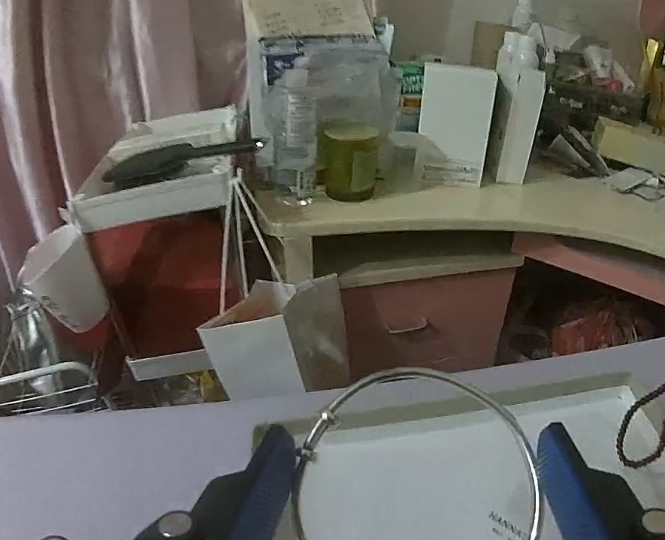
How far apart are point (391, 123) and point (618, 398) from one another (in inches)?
19.36

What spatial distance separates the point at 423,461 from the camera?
28.4cm

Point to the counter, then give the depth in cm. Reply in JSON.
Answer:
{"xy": [45, 475], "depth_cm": 27.8}

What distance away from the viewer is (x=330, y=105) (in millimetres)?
613

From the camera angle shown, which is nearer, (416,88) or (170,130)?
(416,88)

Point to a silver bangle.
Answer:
(421, 498)

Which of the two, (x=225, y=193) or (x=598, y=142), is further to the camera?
(x=598, y=142)

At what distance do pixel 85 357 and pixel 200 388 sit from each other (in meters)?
0.246

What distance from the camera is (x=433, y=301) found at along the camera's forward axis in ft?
2.349

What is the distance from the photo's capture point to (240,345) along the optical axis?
56.3cm

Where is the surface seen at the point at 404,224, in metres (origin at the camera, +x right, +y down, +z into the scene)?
(0.095, -0.062, 0.610)

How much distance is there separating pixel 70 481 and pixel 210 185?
34.4 centimetres

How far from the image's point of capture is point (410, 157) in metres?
0.679

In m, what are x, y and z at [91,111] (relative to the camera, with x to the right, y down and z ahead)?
(-0.479, -0.313, 0.776)

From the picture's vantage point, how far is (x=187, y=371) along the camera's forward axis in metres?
0.638

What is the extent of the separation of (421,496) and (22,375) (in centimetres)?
65.9

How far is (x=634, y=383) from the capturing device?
302 mm

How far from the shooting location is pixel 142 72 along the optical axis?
0.741 metres

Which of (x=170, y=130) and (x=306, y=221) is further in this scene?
(x=170, y=130)
